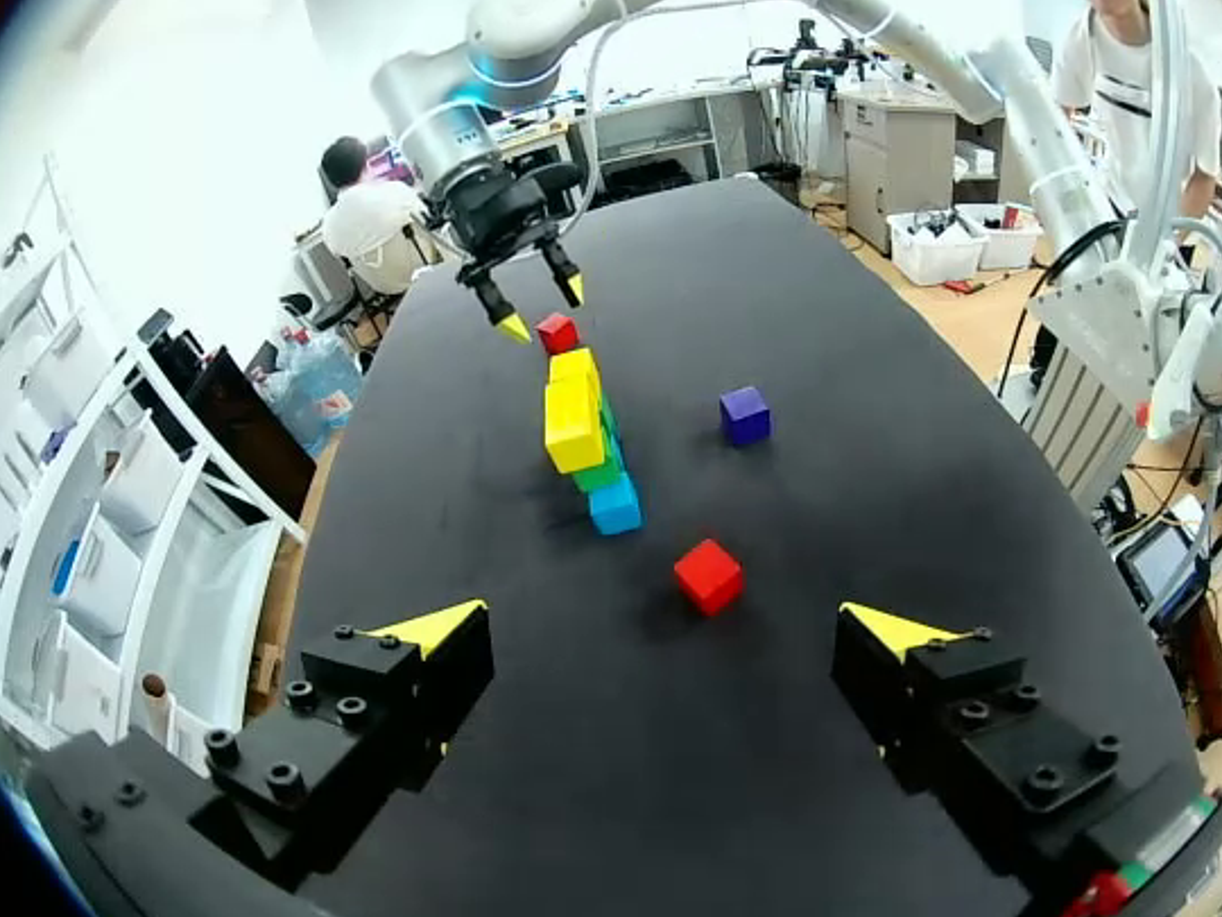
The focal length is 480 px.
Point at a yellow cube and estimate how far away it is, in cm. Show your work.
Pixel: (571, 413)
Edge pixels: (546, 428), (599, 420)
Apparent size = √((599 − 546)² + (428 − 420)²) = 54 px
Real size ≈ 3.5 cm
Distance = focal length × real size ÷ apparent size = 480 × 3.5 ÷ 54 = 31.1 cm
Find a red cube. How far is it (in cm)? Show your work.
Pixel: (711, 578)
Edge pixels: (687, 555), (731, 598)
Apparent size = √((731 − 687)² + (598 − 555)²) = 62 px
Real size ≈ 3.8 cm
Distance = focal length × real size ÷ apparent size = 480 × 3.8 ÷ 62 = 29.4 cm
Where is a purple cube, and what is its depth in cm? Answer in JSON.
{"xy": [745, 413], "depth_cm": 35.6}
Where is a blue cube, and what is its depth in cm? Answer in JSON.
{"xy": [616, 510], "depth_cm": 32.2}
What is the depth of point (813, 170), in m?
2.402
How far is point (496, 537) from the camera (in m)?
0.358
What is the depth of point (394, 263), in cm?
183.4
